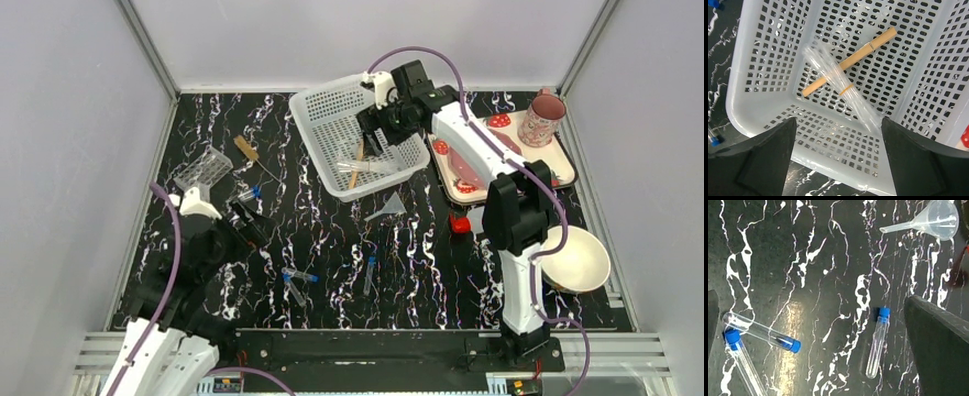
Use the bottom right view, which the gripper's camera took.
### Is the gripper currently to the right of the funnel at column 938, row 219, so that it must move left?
no

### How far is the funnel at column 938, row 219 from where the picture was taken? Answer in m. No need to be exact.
0.44 m

